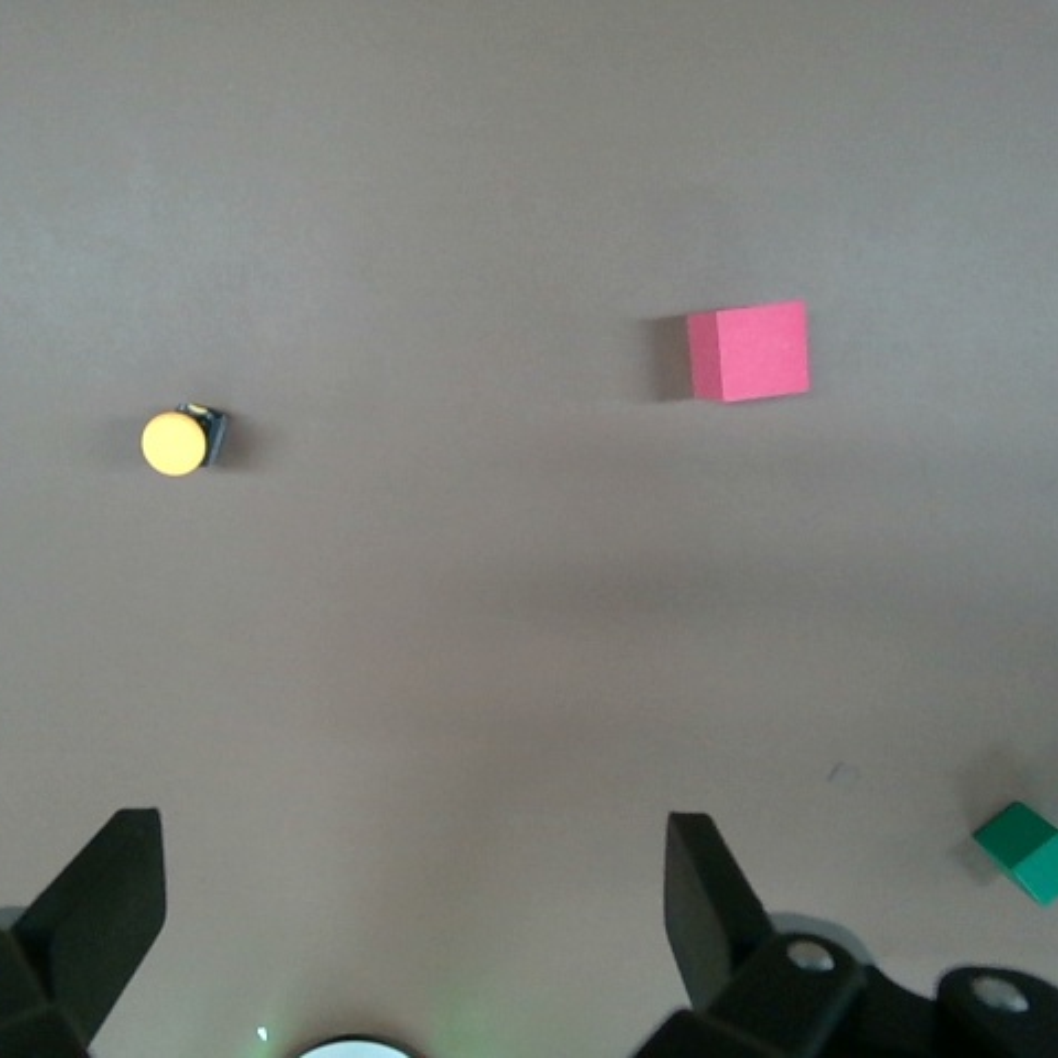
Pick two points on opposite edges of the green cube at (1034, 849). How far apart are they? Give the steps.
Actual span ≈ 5.1 cm
Endpoints: (1009, 875), (1054, 829)
Apparent span = √((1054 - 1009)² + (875 - 829)²) = 64 px
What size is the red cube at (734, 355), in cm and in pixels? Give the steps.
Actual span ≈ 7.6 cm
Endpoints: (690, 360), (806, 347)
Apparent span = √((806 - 690)² + (360 - 347)²) = 117 px
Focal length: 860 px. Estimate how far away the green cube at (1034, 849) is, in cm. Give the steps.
Depth = focal length × actual span / apparent span = 860 × 5.1 / 64 = 68.5 cm
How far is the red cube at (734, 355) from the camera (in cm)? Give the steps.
Depth = focal length × actual span / apparent span = 860 × 7.6 / 117 = 55.9 cm
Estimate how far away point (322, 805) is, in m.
0.674
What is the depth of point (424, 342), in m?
0.601
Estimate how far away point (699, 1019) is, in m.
0.088
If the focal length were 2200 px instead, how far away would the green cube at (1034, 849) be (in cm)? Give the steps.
Depth = focal length × actual span / apparent span = 2200 × 5.1 / 64 = 175.3 cm
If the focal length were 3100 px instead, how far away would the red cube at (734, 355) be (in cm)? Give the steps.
Depth = focal length × actual span / apparent span = 3100 × 7.6 / 117 = 201.4 cm
